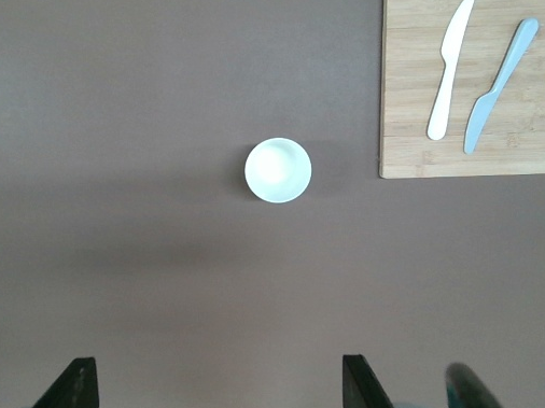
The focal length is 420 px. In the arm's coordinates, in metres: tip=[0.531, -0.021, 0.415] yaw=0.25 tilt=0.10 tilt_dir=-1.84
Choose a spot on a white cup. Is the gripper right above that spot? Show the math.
White cup: pixel (279, 165)
Spot straight below the gripper: (250, 193)
Gap right in the picture ≈ 0.039 m
Gap up in the picture ≈ 0.040 m
Picture right, in the arm's axes = (cos(yaw), sin(yaw)) = (cos(0.25), sin(0.25)) = (0.969, 0.247)
Picture up, in the arm's axes = (-sin(yaw), cos(yaw)) = (-0.247, 0.969)
Move = gap right × picture right + gap up × picture up = 0.039 × (0.969, 0.247) + 0.040 × (-0.247, 0.969) = (0.028, 0.048) m
Target = tip + move = (0.531, -0.021) + (0.028, 0.048) = (0.559, 0.027) m
Distance to move = √(0.028² + 0.048²) = 0.056 m
Lined up (within 0.02 m)? 0.056 ≥ 0.02, so no
